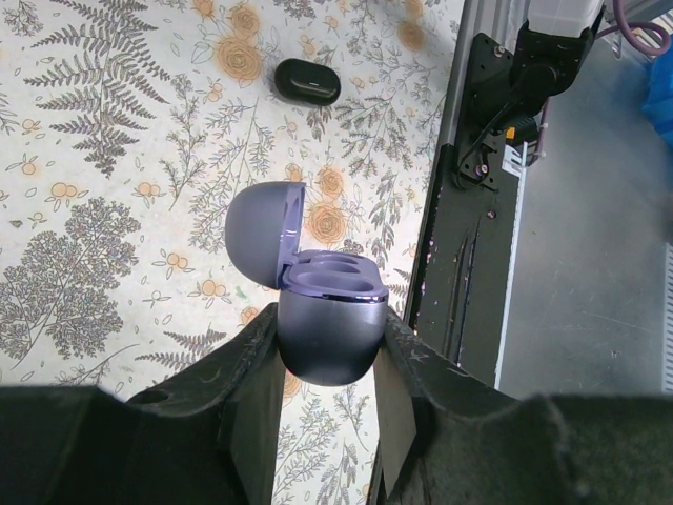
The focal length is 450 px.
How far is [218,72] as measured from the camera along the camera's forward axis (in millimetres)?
408

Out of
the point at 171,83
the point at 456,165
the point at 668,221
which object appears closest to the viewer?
the point at 171,83

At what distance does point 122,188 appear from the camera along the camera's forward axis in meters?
0.356

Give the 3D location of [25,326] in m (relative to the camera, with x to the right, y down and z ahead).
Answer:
(-0.218, 0.052, 0.312)

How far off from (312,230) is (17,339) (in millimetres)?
246

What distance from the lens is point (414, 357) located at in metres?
0.097

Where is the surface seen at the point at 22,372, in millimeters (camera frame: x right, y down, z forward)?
(-217, 83, 307)

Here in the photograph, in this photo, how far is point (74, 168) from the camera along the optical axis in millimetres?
341

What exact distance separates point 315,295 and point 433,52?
51.8cm

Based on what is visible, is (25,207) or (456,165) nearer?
(25,207)

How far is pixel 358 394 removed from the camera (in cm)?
42.6

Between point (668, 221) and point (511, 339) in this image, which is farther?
point (668, 221)

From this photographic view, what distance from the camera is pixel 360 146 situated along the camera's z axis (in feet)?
1.543

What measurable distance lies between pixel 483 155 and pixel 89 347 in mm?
453

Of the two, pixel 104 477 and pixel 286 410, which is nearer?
pixel 104 477

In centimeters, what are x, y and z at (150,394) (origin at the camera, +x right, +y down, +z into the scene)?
(-3.1, 2.3, 7.4)

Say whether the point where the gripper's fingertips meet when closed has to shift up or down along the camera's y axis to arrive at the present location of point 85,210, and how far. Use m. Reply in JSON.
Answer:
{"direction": "up", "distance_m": 0.052}

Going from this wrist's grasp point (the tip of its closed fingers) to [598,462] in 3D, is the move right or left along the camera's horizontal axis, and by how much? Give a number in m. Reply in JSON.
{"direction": "right", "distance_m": 0.021}

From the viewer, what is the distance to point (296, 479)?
387mm

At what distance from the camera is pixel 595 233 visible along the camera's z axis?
0.638 meters

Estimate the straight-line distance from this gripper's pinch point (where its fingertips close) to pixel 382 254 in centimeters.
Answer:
31.8

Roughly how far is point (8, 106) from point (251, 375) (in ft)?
1.150

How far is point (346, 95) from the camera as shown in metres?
0.471

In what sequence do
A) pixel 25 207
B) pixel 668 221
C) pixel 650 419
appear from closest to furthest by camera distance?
pixel 650 419, pixel 25 207, pixel 668 221

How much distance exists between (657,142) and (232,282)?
761mm

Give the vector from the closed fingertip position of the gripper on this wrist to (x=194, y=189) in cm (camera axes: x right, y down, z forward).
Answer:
(-11.8, -7.3, 23.3)

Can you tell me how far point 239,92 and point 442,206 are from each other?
24.6 cm
